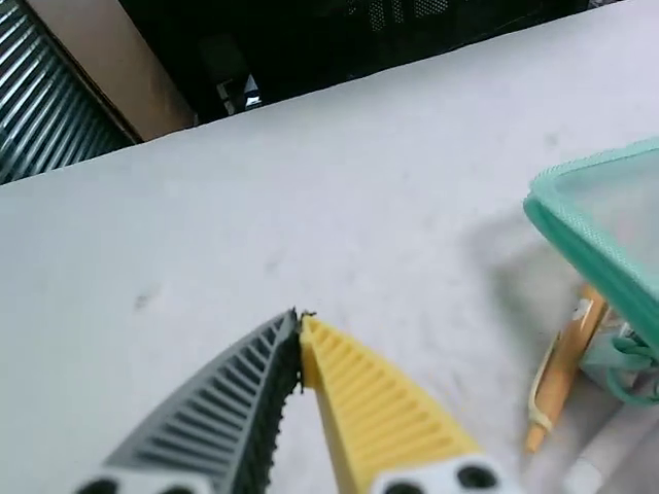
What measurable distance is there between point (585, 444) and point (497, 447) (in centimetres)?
3.4

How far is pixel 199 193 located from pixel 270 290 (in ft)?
0.539

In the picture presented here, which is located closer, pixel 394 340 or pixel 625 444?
pixel 625 444

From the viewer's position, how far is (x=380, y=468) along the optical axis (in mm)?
82

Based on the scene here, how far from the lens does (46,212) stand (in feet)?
1.637

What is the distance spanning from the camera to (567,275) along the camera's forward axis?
9.87 inches

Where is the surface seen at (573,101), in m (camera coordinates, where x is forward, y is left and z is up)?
(0.358, -0.186, 0.114)

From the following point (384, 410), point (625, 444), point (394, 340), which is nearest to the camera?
point (384, 410)

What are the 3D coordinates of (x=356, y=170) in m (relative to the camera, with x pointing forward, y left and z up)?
(0.378, -0.021, 0.065)

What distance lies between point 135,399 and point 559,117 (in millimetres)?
350

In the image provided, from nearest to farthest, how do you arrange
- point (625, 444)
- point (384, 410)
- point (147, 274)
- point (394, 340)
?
point (384, 410) < point (625, 444) < point (394, 340) < point (147, 274)

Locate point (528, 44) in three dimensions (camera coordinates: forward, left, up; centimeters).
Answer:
(44.3, -18.8, 19.5)

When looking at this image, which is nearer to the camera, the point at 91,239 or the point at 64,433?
the point at 64,433

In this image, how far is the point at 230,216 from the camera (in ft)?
1.272

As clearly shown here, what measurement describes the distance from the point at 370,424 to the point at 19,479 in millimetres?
268

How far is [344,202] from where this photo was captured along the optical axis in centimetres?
35.3

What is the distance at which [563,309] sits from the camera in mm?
237

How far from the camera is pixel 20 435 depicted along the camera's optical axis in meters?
0.284

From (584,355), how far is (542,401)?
0.101 feet

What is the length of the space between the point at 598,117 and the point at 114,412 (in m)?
0.377

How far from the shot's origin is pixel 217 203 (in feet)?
1.338

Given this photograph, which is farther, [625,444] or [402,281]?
[402,281]

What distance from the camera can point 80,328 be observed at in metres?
0.342
